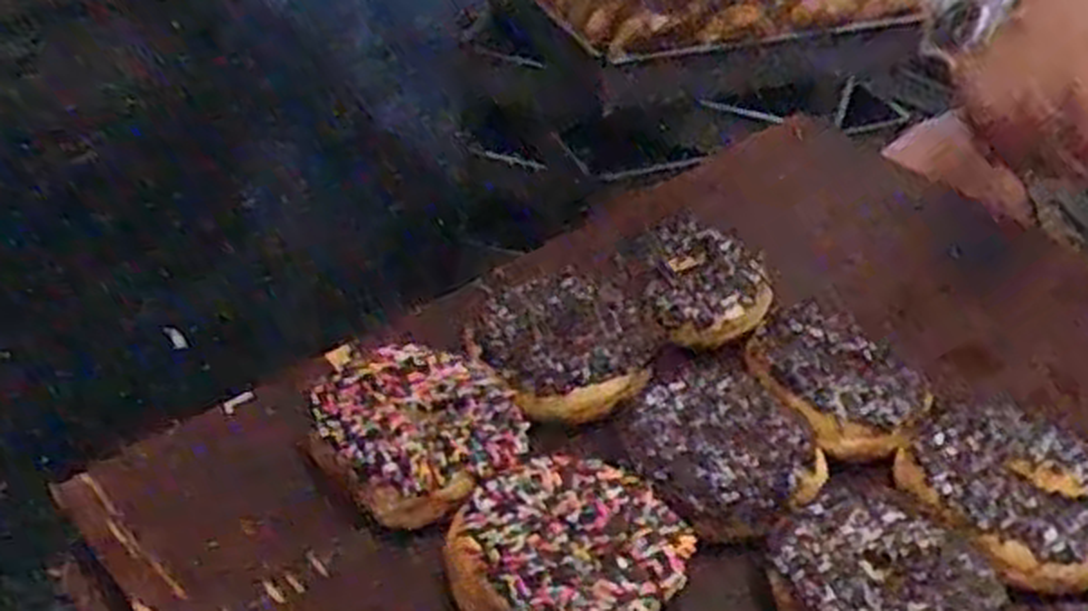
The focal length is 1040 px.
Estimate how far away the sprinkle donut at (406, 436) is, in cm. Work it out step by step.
Opposite edges: (308, 437), (530, 437)
Physical span ≈ 10.4 cm
Span in the image = 530 - 308 = 222 px
Distance from the camera = focal length · physical span / span in the image = 1040 · 10.4 / 222 = 48.7 cm
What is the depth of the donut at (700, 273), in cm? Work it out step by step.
Opposite edges: (695, 217), (695, 348)
Physical span ≈ 7.4 cm
Span in the image = 348 - 217 = 131 px
Distance from the camera = focal length · physical span / span in the image = 1040 · 7.4 / 131 = 58.7 cm
